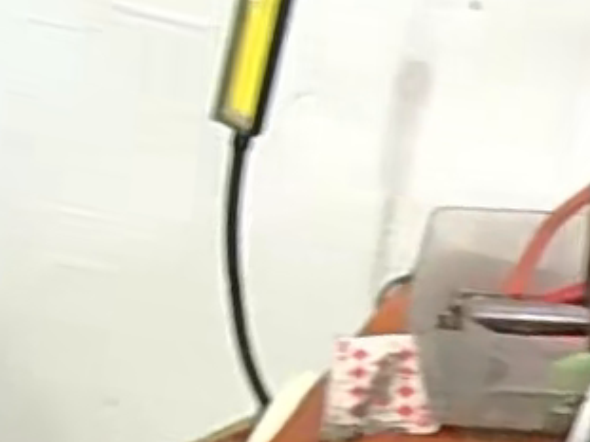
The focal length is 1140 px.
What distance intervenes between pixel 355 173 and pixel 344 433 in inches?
10.92

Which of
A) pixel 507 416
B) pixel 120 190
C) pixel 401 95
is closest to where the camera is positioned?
pixel 507 416

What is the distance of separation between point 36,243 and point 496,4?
0.555 meters

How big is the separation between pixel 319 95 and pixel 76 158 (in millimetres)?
345

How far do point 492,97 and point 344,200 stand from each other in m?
0.171

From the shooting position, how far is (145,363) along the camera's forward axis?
44.22 inches

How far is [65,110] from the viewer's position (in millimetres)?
1061

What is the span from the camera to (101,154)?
42.19 inches

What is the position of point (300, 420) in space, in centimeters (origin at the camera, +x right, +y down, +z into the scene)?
(0.3, 10.2, 59.3)

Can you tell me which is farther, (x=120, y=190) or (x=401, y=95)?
(x=120, y=190)

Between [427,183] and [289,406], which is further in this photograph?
[427,183]

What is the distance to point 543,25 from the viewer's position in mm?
662

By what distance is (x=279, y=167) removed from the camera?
0.825 metres

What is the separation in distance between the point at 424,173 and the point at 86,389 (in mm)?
515

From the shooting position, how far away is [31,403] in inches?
44.51

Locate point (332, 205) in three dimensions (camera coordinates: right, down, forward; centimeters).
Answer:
(2.8, -1.1, 83.5)

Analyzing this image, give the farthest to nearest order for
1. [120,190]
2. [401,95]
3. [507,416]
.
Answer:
[120,190] → [401,95] → [507,416]

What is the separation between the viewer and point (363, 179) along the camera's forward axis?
0.812 m

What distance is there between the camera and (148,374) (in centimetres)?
113.3

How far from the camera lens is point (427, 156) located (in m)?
0.728

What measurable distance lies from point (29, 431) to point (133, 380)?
0.359ft

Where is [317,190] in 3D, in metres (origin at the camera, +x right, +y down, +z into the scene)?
(0.017, -0.022, 0.832)
